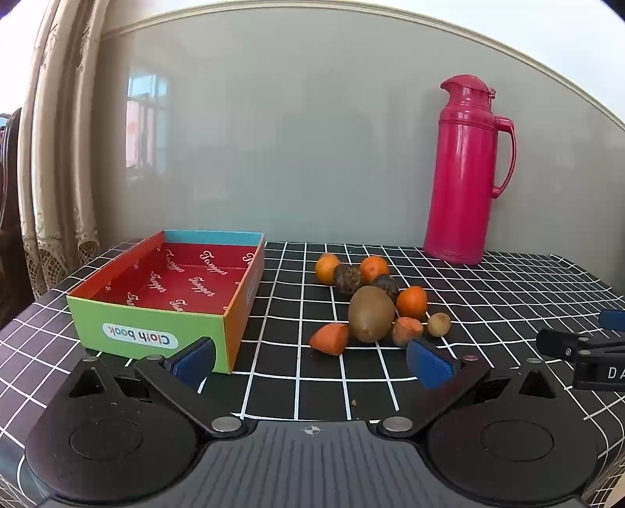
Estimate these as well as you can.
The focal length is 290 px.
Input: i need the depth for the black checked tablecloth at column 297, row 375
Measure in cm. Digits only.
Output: 23.9
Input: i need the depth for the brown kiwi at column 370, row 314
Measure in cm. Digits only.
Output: 27.3
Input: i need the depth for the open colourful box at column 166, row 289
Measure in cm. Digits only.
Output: 35.5
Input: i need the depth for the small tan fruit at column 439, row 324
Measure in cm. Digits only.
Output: 29.0
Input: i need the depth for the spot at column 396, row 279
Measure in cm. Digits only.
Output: 44.1
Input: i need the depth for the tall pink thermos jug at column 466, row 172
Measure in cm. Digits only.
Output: 47.6
